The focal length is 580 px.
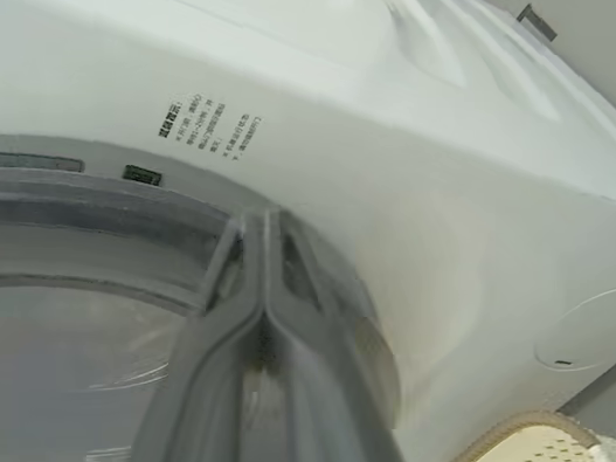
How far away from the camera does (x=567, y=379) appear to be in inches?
17.61

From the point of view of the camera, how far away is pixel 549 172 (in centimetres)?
32.0

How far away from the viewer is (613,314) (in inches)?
15.75

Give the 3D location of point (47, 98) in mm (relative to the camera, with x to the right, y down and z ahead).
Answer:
(-112, -57, 234)

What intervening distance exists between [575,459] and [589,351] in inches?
2.92

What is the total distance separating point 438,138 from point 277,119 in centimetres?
8.4

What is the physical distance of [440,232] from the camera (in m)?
0.34

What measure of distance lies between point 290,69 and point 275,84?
0.54 inches

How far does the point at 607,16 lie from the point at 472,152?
0.47 metres

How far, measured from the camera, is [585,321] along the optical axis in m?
0.40

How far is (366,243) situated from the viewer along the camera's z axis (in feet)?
1.10

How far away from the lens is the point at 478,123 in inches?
12.78

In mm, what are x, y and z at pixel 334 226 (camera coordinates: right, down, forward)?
(14, -3, 323)

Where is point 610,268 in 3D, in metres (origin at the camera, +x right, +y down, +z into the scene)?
(0.184, 0.022, 0.370)

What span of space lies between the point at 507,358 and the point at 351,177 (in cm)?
20.6

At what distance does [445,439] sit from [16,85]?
416 mm

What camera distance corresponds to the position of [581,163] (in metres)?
0.35

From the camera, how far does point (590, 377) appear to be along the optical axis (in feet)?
1.47
